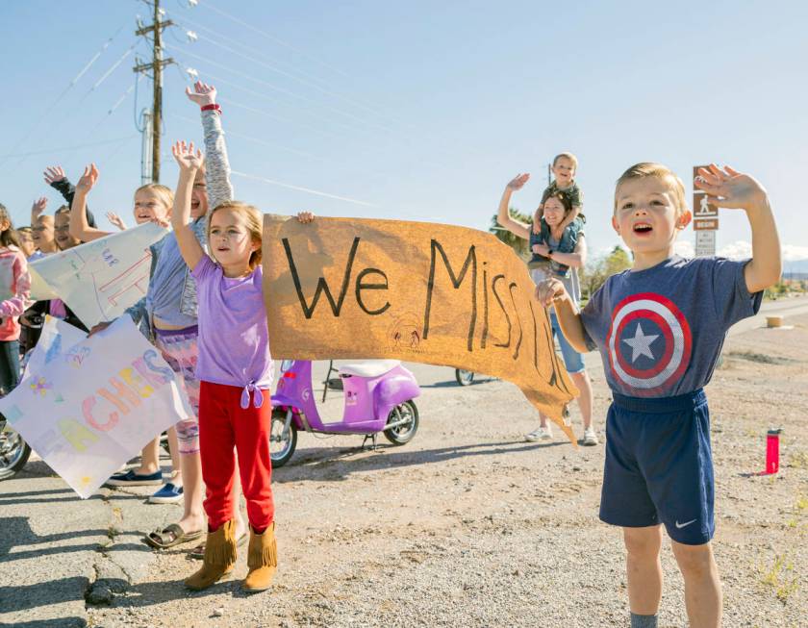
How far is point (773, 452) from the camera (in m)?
4.941
